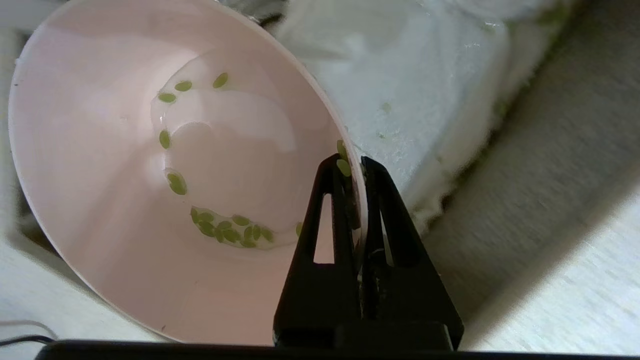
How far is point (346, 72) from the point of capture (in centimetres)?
39.0

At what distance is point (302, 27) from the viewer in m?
0.387

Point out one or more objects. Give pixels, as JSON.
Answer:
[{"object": "tilted pink bowl", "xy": [100, 150]}]

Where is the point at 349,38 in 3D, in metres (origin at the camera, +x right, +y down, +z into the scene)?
(0.033, -0.164, 0.378)

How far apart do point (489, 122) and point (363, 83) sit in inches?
5.91

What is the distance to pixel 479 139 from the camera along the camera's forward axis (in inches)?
14.37

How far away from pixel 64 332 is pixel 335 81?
1.412ft

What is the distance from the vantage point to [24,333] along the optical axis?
1.249ft

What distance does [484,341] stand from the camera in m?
0.214

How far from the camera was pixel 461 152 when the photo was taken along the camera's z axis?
1.224ft

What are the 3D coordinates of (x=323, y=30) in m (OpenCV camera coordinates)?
(0.003, -0.175, 0.382)

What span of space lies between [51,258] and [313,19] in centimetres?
38.8

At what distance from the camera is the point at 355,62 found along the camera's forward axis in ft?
1.260

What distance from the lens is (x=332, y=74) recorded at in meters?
0.393

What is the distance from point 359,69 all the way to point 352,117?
0.057 metres
